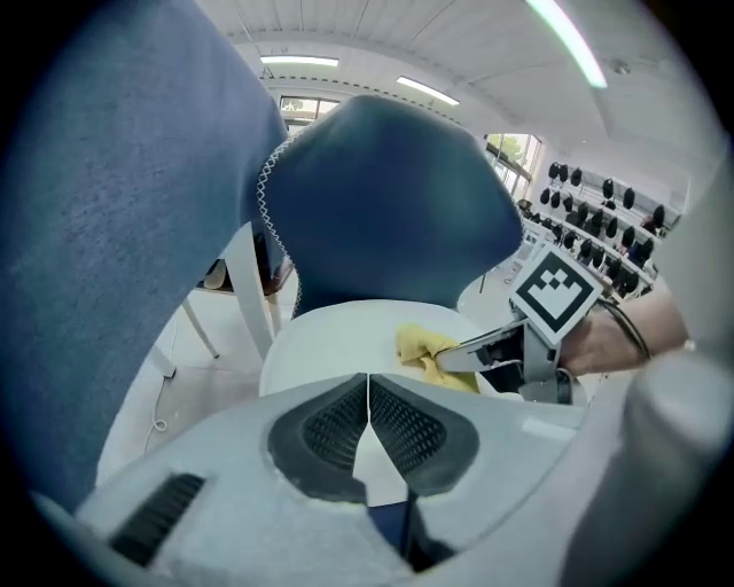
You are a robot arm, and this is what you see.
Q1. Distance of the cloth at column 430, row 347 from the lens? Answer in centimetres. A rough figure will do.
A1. 22

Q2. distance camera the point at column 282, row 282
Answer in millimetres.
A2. 401

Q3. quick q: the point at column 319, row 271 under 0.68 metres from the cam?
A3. Yep.

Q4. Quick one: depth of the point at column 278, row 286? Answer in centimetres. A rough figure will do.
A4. 39

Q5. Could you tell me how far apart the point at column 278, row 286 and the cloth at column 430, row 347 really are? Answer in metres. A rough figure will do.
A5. 0.36

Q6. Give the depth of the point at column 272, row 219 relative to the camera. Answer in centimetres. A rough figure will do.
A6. 21

